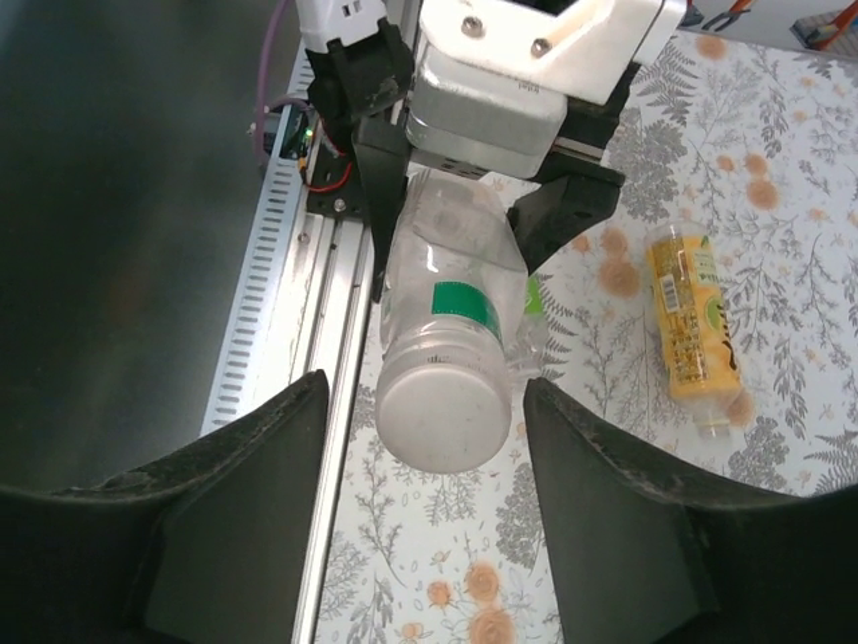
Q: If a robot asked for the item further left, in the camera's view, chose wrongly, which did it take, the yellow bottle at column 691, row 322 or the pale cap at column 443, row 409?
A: the yellow bottle
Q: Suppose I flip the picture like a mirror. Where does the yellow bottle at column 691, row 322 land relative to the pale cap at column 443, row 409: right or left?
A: left
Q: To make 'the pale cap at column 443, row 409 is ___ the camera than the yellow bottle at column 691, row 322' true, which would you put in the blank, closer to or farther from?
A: closer to
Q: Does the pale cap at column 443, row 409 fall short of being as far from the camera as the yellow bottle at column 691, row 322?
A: yes
